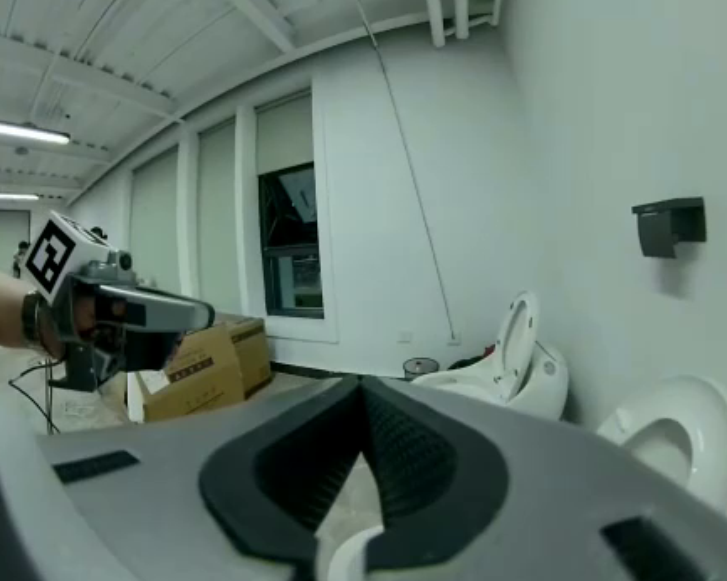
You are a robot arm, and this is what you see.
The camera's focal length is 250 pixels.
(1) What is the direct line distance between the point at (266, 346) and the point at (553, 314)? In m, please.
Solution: 2.03 m.
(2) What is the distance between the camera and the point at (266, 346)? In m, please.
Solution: 1.97 m.
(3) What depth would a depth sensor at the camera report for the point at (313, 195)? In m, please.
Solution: 2.13 m.
